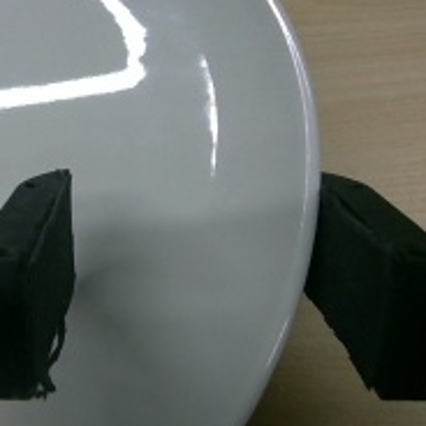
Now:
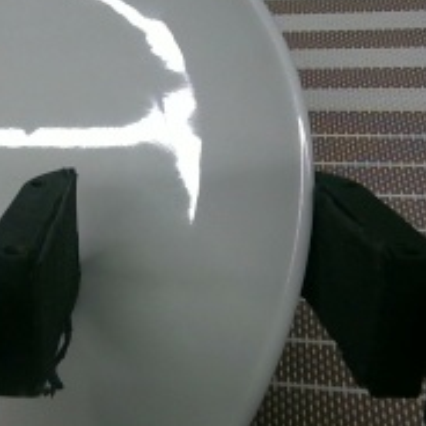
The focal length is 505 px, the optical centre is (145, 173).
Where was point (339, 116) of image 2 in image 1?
out of view
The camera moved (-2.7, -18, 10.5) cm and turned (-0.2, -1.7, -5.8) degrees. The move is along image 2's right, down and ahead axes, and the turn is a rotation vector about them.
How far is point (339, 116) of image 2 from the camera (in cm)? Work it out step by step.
In image 1: out of view, so can't triangulate
Estimated depth ≈ 19.1 cm
